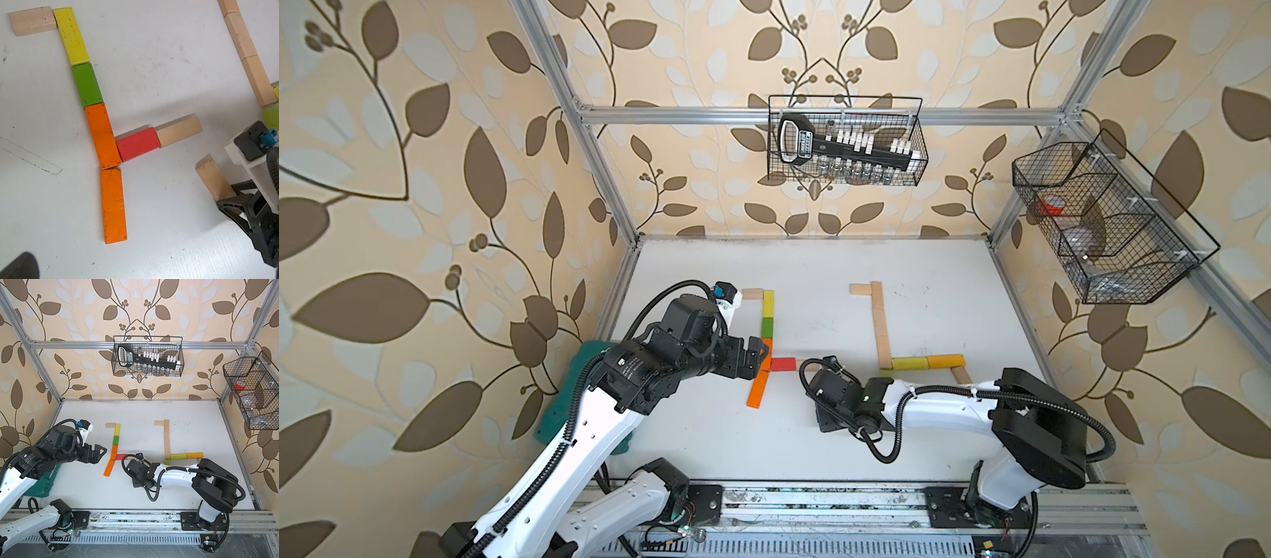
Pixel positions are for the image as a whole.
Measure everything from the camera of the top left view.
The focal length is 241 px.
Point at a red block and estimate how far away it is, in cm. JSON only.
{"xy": [138, 144], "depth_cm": 34.8}
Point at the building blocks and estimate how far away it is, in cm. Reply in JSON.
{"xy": [103, 135], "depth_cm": 34.0}
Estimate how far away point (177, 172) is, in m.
0.366
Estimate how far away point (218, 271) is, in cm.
34.5
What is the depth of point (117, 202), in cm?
32.1
